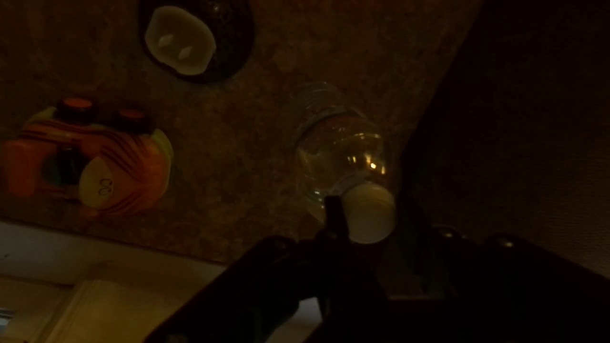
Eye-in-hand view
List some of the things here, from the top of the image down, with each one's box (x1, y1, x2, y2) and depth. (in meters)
clear plastic bottle: [291, 83, 395, 244], 0.191 m
orange toy car: [3, 99, 173, 215], 0.289 m

